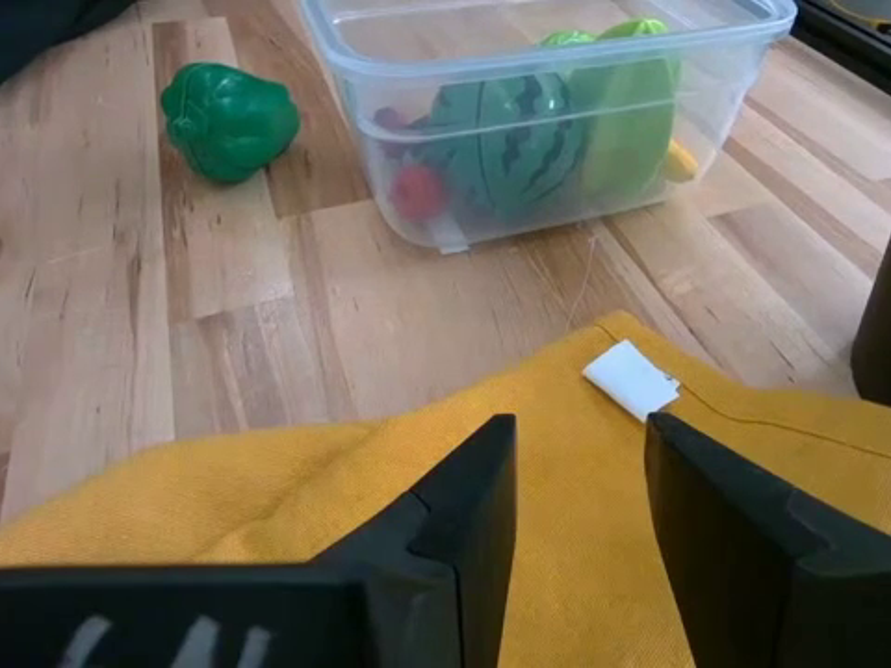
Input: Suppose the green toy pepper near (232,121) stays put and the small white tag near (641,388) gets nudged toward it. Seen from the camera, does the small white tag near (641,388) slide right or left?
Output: Left.
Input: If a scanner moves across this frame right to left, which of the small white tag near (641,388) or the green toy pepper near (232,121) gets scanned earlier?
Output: The small white tag.
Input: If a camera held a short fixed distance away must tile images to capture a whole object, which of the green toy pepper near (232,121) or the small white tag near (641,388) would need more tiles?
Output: The green toy pepper.
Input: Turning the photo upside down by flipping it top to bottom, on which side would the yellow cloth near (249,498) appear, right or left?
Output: Left.
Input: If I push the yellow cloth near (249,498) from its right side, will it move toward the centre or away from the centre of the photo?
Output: Away from the centre.
